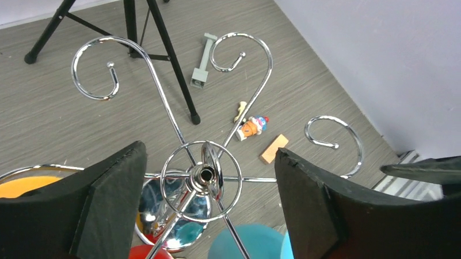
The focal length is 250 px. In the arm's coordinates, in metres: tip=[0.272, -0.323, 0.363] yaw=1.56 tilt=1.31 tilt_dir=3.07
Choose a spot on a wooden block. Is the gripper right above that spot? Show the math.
Wooden block: pixel (280, 141)
Where the gripper would land: (169, 209)
Gap right in the picture ≈ 0.231 m
Gap up in the picture ≈ 0.147 m
Picture right, in the arm's axes = (cos(yaw), sin(yaw)) = (cos(1.56), sin(1.56)) = (0.011, 1.000)
Picture up, in the arm's axes = (-sin(yaw), cos(yaw)) = (-1.000, 0.011)
Move = gap right × picture right + gap up × picture up = 0.231 × (0.011, 1.000) + 0.147 × (-1.000, 0.011) = (-0.144, 0.233) m
Goal = tip + move = (0.272, -0.323) + (-0.144, 0.233) = (0.128, -0.090) m
Length of the move = √((-0.144)² + 0.233²) = 0.274 m
Lined up (within 0.02 m)? 0.274 ≥ 0.02, so no
